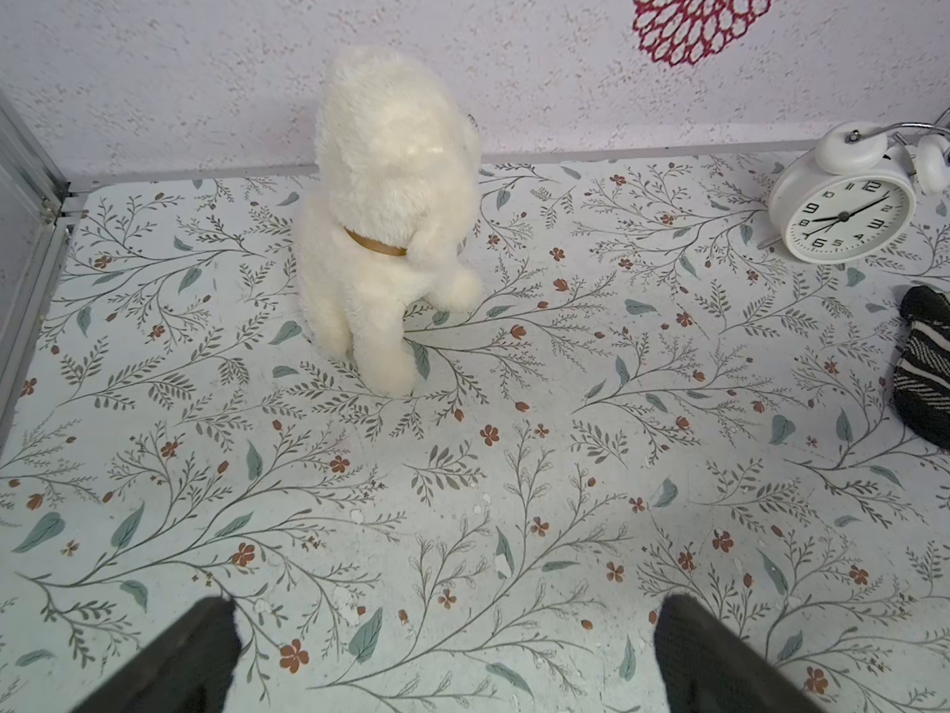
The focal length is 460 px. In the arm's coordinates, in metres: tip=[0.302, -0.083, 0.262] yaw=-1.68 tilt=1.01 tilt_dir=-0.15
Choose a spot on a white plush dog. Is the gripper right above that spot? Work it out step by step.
White plush dog: pixel (382, 225)
Spot straight below the gripper: (432, 642)
Error right in the image: about -0.040 m
Error up in the image: about 0.210 m
Image right, in the arm's axes = (cos(yaw), sin(yaw)) = (cos(-1.68), sin(-1.68)) = (-0.109, -0.994)
Image up, in the arm's axes = (-sin(yaw), cos(yaw)) = (0.994, -0.109)
Move = error right * image right + error up * image up = -0.040 * (-0.109, -0.994) + 0.210 * (0.994, -0.109) = (0.213, 0.017) m
New position = tip + move = (0.302, -0.083) + (0.213, 0.017) = (0.515, -0.066) m
Length of the move = sqrt(0.213^2 + 0.017^2) = 0.214 m
Lined up (within 0.02 m)? 0.214 >= 0.02, so no
